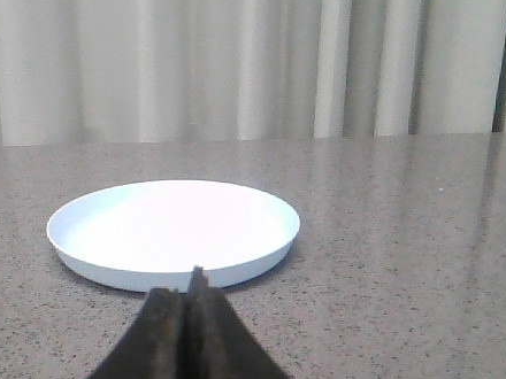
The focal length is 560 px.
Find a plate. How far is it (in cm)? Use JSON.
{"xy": [173, 232], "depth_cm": 44.4}
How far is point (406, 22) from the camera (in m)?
0.726
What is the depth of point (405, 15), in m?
0.724
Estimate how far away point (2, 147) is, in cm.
73.8
